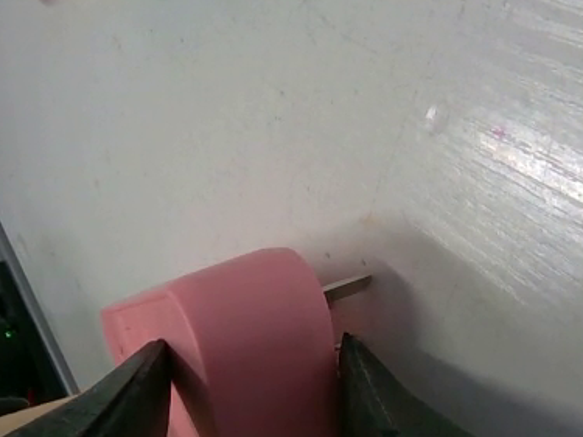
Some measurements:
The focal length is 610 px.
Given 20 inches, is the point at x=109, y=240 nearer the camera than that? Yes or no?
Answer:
Yes
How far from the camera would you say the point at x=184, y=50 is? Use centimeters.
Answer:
The camera is 21.4 centimeters from the point at x=184, y=50.
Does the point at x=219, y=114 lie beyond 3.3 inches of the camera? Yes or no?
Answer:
Yes
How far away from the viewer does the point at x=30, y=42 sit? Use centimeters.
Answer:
The point at x=30, y=42 sits about 38.0 centimeters away.
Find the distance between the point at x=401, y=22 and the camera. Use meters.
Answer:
Its depth is about 0.133 meters.
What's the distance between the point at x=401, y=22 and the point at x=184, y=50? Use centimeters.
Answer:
It's about 10.2 centimeters.
